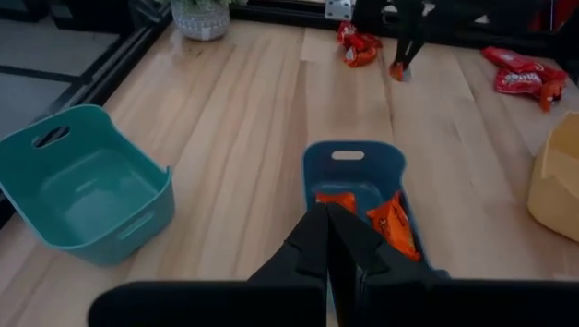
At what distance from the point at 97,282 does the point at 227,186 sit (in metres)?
0.143

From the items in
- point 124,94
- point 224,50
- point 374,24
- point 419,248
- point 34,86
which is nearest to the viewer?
point 419,248

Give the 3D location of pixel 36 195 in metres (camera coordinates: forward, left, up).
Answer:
(0.290, 0.246, -0.031)

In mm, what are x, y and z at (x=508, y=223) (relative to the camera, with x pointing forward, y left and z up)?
(317, -237, -64)

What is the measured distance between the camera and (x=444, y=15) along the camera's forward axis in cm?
30.2

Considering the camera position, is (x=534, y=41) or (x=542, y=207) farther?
(x=534, y=41)

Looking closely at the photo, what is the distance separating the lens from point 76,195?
30.5 cm

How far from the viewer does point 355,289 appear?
6.7 centimetres

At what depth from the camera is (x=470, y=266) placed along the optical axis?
0.927 ft

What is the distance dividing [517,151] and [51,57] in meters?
2.417

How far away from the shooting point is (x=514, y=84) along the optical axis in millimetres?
471

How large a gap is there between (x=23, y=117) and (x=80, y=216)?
5.602 feet

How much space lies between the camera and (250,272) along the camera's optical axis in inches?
10.55

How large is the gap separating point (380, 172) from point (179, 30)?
434 millimetres

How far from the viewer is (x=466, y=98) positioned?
1.502 feet

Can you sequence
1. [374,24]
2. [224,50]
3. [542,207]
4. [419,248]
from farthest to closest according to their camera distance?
[374,24], [224,50], [542,207], [419,248]

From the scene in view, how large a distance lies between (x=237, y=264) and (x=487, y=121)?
0.399 meters

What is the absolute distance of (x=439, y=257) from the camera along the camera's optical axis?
0.287 m

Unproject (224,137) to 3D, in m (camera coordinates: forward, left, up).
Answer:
(0.373, 0.081, 0.033)

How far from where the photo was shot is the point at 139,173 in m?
0.322

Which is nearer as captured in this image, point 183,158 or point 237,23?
point 183,158

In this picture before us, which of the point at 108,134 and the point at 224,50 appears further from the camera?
the point at 224,50

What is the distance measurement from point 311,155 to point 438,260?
6.30 inches
